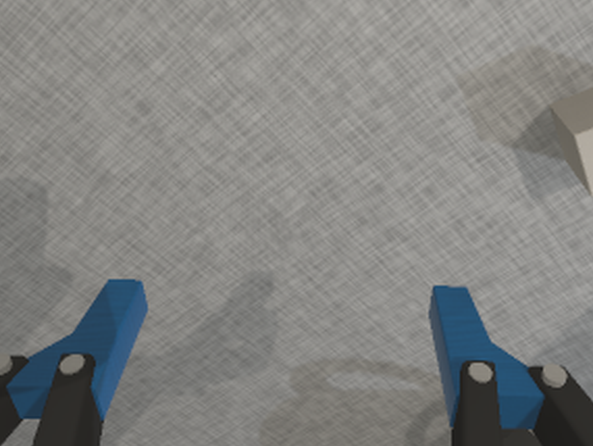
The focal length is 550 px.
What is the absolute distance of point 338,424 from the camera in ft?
1.125

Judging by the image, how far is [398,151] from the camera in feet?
0.760

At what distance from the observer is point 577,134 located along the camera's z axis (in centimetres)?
18.9

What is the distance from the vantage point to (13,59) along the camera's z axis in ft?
0.730

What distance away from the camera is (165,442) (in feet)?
1.200

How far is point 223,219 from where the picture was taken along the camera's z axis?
10.26 inches
